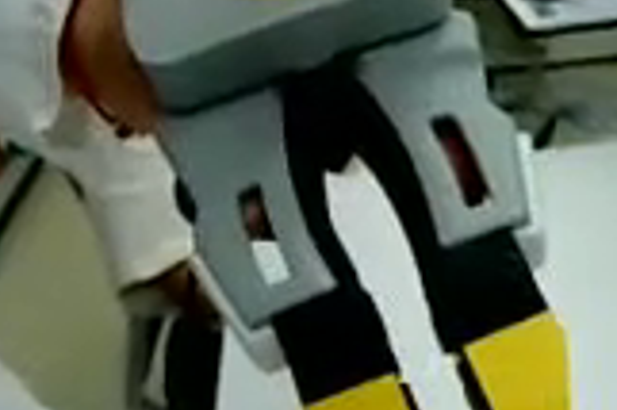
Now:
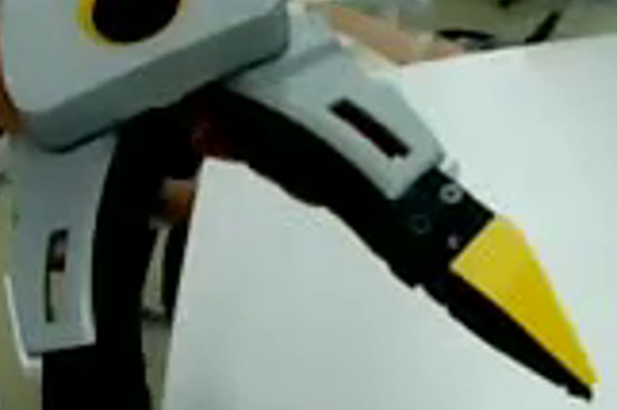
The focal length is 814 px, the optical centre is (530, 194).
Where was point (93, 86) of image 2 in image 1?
moved
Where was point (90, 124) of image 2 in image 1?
moved
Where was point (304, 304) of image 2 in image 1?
hidden
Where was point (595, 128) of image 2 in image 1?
[600, 218]
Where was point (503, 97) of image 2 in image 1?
hidden
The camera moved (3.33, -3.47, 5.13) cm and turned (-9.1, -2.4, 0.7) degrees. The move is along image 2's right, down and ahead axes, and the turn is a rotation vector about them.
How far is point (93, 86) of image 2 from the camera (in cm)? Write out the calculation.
Match in image 1: it moved, so can't triangulate
Depth by eye: about 18.0 cm
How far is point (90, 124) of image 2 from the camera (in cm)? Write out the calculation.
Match in image 1: it moved, so can't triangulate
Depth by eye: about 19.1 cm
